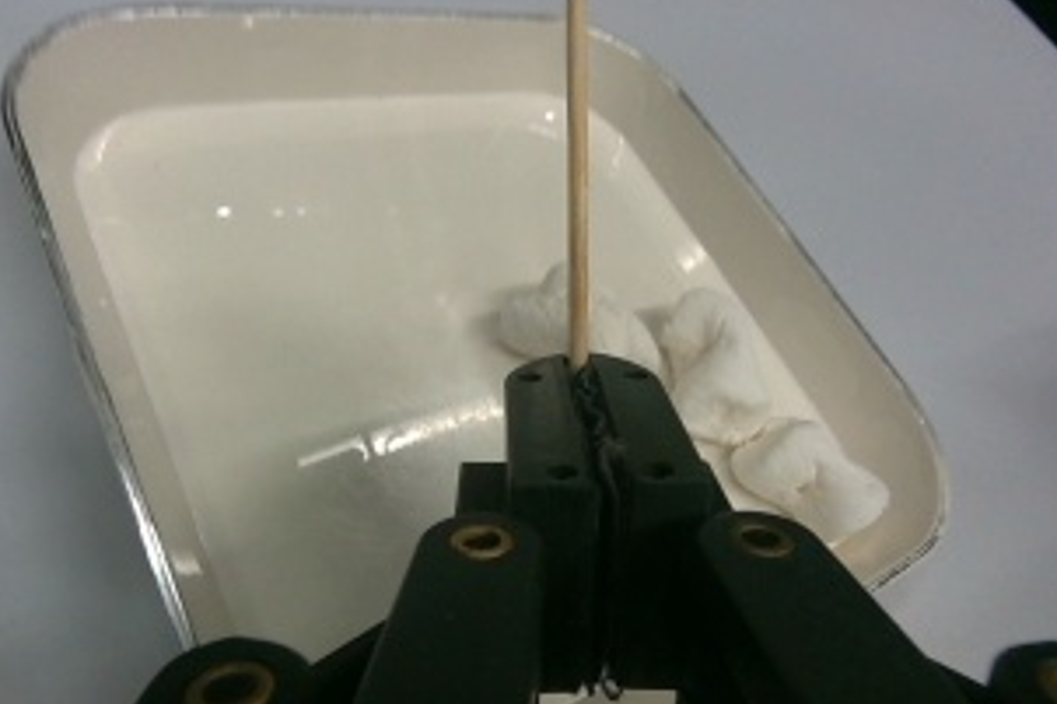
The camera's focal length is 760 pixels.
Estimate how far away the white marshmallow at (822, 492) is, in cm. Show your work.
True span ≈ 2.7 cm
Edge pixels: (760, 434), (860, 528)
Apparent span = √((860 - 760)² + (528 - 434)²) = 137 px
Distance from the camera = focal length × true span / apparent span = 760 × 2.7 / 137 = 15.0 cm
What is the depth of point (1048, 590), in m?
0.18
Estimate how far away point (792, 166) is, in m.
0.23
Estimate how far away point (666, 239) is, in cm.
18.7
